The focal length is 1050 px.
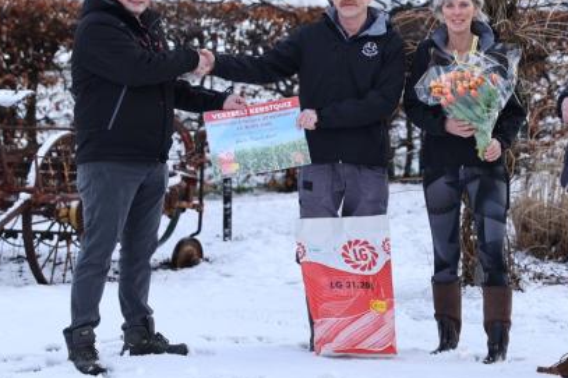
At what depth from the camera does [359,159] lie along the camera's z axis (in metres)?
4.58

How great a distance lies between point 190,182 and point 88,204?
3565 mm

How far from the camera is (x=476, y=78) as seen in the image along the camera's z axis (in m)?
4.33

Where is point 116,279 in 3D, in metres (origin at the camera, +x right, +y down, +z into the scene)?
(-1.11, 0.60, 7.18)

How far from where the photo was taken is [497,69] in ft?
14.4

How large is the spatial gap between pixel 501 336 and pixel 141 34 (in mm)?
2060

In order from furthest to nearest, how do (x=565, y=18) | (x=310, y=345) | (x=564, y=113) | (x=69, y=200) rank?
(x=565, y=18) > (x=69, y=200) > (x=310, y=345) > (x=564, y=113)

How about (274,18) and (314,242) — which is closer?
(314,242)

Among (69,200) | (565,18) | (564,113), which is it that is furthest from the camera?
(565,18)

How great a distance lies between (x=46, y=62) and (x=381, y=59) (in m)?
6.09

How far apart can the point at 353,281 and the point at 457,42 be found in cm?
114

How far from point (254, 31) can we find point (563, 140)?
381 cm

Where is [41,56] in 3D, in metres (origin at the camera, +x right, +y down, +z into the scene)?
(-2.25, -1.24, 10.02)

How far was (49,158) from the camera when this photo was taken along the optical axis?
24.9ft

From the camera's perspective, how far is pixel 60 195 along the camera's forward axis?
22.5 ft

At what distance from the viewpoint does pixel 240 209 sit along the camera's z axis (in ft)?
31.5

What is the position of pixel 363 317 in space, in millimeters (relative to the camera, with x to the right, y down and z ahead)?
(353, 570, 4670)

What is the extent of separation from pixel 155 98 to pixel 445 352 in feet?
5.70

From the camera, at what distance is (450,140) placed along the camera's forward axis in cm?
450

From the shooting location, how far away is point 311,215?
15.4ft

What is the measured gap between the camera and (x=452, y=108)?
4368mm

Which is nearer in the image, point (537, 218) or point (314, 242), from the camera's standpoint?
point (314, 242)

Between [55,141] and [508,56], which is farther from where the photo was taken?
[55,141]
